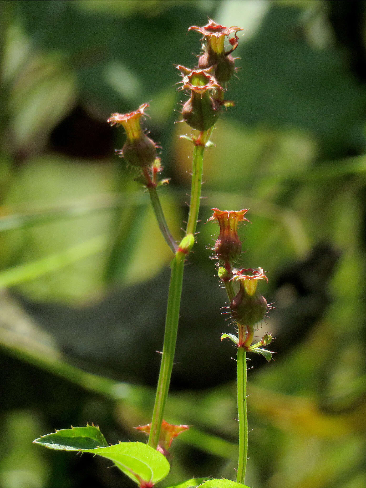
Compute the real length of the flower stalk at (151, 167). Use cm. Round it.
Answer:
7cm.
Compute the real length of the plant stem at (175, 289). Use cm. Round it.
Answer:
5cm.
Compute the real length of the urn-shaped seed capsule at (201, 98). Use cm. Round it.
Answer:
1cm.
